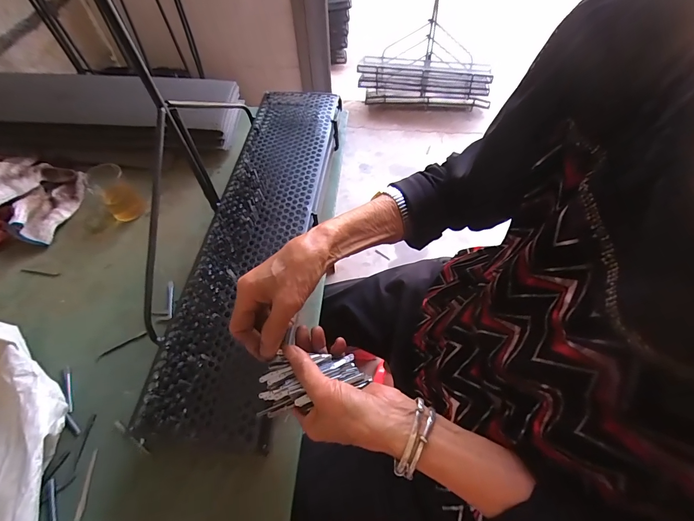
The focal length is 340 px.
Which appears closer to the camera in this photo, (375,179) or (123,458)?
(123,458)

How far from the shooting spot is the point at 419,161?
1.569 m

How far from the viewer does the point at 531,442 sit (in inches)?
10.67

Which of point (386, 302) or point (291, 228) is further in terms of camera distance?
point (386, 302)

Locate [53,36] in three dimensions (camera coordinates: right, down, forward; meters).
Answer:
(-0.957, -0.729, 1.109)

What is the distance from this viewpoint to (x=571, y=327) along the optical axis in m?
0.224

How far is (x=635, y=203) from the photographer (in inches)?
7.15

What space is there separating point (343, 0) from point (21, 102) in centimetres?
180.3

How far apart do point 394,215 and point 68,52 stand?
142.8 centimetres

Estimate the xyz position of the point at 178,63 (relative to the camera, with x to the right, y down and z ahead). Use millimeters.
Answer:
(-674, -787, 1363)

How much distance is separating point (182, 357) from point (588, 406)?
0.370 meters

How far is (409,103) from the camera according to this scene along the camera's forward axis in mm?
1690

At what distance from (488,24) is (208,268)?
5.881 feet

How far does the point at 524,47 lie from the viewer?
161.5cm

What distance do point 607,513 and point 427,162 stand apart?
149.2 cm

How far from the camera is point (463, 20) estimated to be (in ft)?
4.907

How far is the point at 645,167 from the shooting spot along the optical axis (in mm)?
179

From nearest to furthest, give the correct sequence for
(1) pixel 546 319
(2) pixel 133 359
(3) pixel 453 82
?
(1) pixel 546 319, (2) pixel 133 359, (3) pixel 453 82

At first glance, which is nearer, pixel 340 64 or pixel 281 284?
pixel 281 284

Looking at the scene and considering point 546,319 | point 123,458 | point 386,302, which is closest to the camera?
point 546,319

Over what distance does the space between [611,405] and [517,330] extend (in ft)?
0.287

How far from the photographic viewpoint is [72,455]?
396mm

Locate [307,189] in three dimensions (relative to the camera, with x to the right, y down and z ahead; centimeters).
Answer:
(-5.9, -10.6, 51.0)
